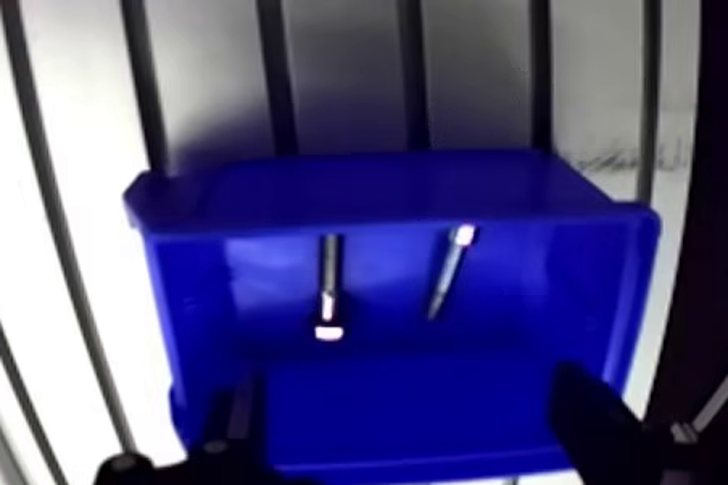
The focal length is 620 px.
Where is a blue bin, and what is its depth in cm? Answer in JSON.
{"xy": [380, 194], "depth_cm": 19.1}
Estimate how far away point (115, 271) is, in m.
0.255
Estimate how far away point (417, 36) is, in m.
0.213
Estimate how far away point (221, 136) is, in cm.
22.7
